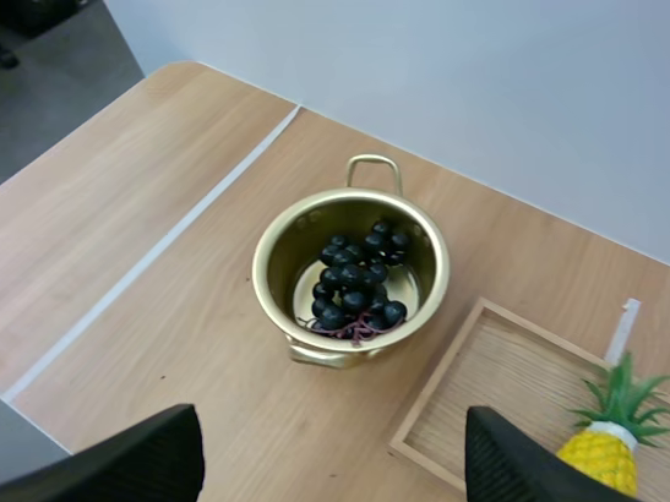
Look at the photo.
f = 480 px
Operator: Does dragging the yellow pineapple rightward take it away from the middle of the image?
Robot: yes
Operator: Sweeping a ruler's edge top-to-bottom across the picture, which object does it meet first, the looped handle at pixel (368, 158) or the yellow pineapple?
Robot: the looped handle
Operator: A point one quarter of the way from the looped handle toward the yellow pineapple lies on which side of the looped handle, left or right?
Robot: right
